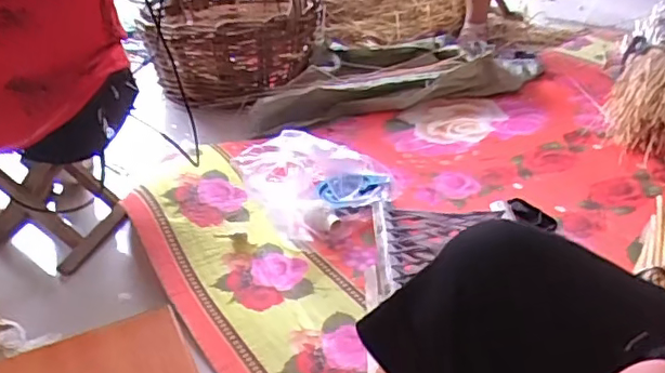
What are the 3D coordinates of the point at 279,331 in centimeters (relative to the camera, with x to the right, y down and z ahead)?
(-8.6, 23.6, 99.1)

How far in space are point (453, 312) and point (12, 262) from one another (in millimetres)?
982

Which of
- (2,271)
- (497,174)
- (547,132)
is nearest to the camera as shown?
(2,271)

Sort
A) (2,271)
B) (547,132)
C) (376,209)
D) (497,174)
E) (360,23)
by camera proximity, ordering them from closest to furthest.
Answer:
(376,209) → (2,271) → (497,174) → (547,132) → (360,23)

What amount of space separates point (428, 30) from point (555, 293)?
1674 millimetres

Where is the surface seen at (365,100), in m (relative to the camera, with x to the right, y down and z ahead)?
(0.087, -0.230, 1.618)

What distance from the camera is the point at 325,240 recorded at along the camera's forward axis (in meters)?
1.18

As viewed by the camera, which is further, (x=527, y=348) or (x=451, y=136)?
(x=451, y=136)

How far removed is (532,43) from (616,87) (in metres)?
0.57

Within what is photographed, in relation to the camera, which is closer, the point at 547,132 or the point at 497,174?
the point at 497,174

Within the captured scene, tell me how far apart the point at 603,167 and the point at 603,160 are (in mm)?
27

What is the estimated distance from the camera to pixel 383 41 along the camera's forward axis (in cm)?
191.0

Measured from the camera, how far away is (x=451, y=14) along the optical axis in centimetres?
212.8

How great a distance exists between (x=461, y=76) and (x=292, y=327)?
1005 millimetres

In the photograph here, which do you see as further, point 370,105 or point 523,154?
point 370,105

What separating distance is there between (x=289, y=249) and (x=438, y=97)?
72.6 centimetres

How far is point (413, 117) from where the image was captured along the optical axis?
1.63 m

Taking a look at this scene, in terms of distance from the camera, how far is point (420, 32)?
197.6 cm

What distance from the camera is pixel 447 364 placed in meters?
0.46

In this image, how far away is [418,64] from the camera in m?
1.81

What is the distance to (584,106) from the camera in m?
1.68

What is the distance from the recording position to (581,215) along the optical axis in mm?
1244

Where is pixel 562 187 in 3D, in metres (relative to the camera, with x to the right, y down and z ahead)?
(0.498, 0.002, 1.337)
